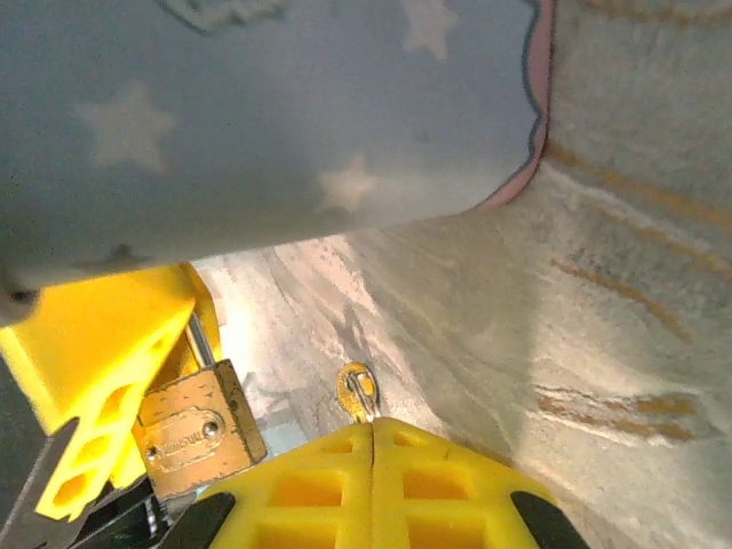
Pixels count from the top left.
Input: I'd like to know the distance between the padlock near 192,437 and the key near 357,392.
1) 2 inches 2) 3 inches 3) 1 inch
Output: 1
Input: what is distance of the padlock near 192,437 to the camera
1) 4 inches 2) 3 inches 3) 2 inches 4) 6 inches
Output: 1
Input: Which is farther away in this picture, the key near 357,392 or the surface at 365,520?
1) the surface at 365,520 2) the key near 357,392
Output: 2
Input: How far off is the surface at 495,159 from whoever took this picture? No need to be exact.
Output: 2 inches.
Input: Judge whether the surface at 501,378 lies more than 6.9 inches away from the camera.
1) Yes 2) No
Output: 2
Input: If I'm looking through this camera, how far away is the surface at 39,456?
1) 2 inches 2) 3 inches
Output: 2
